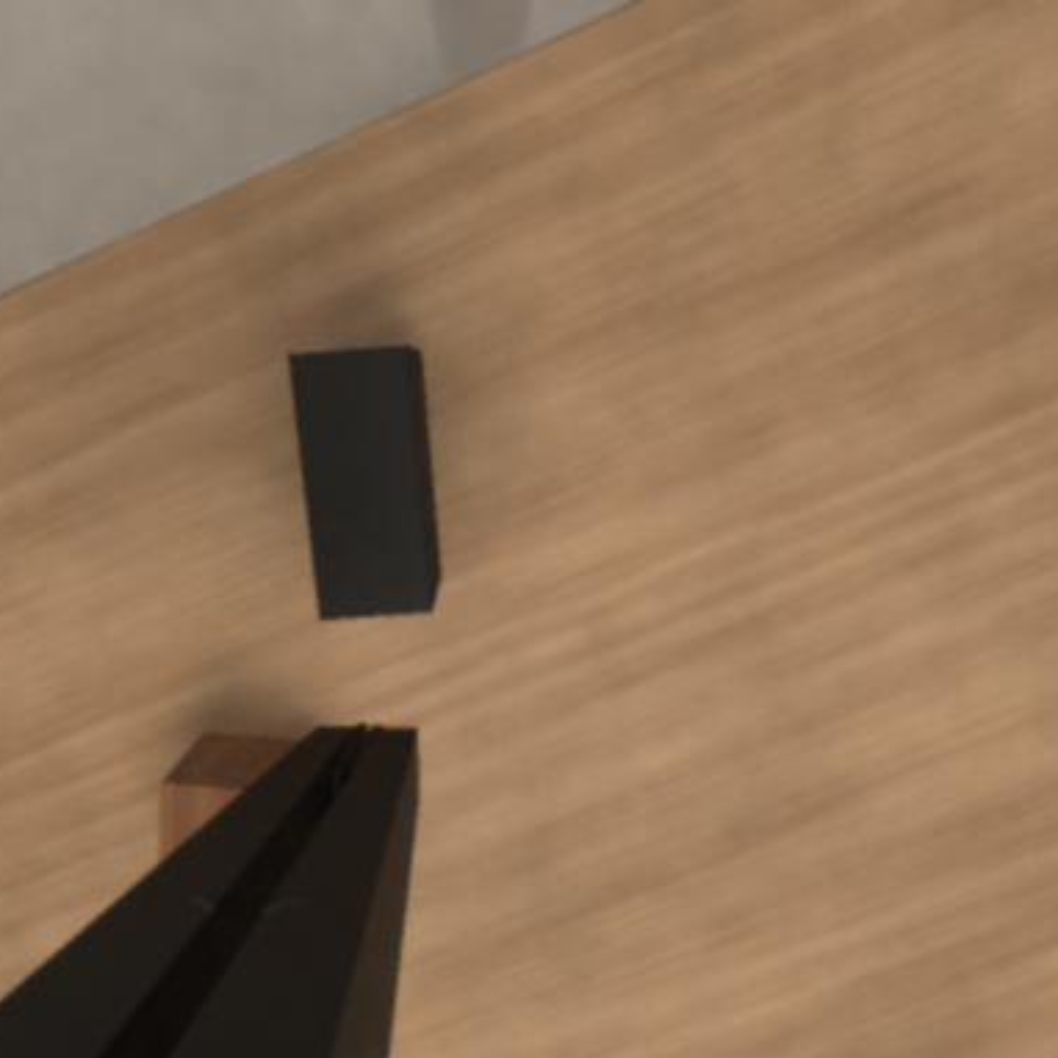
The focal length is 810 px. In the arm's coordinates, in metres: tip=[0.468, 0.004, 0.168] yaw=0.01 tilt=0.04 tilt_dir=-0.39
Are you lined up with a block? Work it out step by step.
Block: at (366, 480)
Spot straight below the gripper: (412, 633)
Gap right in the image ≈ -0.006 m
Gap up in the image ≈ 0.049 m
Image right, in the arm's axes = (cos(yaw), sin(yaw)) = (cos(0.01), sin(0.01)) = (1.000, 0.010)
Image up, in the arm's axes = (-sin(yaw), cos(yaw)) = (-0.010, 1.000)
Move = gap right * image right + gap up * image up = -0.006 * (1.000, 0.010) + 0.049 * (-0.010, 1.000) = (-0.006, 0.049) m
Goal = tip + move = (0.468, 0.004) + (-0.006, 0.049) = (0.462, 0.053) m
Length of the move = sqrt((-0.006)^2 + 0.049^2) = 0.049 m
Lined up (within 0.02 m)? 0.049 >= 0.02, so no
